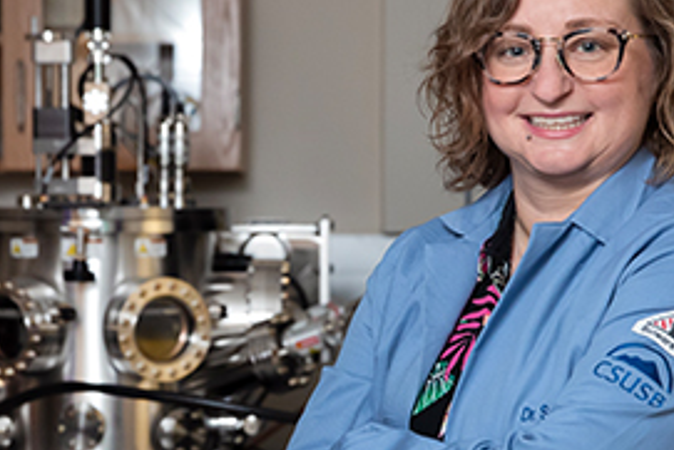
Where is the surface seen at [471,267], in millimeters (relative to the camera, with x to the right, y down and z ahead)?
(126, 41, 1182)

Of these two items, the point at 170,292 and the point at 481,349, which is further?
the point at 170,292

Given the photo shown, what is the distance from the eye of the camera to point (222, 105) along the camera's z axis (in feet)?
7.35

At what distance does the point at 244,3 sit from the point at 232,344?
0.91 meters

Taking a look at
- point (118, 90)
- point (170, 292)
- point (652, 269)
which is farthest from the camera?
point (118, 90)

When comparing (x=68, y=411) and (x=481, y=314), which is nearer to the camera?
(x=481, y=314)

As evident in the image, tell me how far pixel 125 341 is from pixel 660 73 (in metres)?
0.87

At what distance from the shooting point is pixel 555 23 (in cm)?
109

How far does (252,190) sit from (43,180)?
27.0 inches

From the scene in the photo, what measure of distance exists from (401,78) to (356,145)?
0.16 metres

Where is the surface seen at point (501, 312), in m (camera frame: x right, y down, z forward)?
(0.14, 0.08, 1.07)

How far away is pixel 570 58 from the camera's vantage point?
109 centimetres

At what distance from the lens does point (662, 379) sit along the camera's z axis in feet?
3.08

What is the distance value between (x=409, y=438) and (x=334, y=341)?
709 millimetres

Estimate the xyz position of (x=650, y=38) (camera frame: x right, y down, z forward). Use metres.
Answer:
(0.27, -0.16, 1.10)

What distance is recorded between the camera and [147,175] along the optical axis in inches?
75.7

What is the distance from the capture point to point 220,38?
224 cm

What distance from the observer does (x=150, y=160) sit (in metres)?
2.04

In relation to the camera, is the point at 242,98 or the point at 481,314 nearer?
the point at 481,314

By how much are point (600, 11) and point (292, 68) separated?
4.61 feet

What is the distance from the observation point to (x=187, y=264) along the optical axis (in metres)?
1.79

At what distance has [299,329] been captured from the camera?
1736 mm

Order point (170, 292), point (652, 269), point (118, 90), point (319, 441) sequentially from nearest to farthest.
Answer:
point (652, 269) < point (319, 441) < point (170, 292) < point (118, 90)
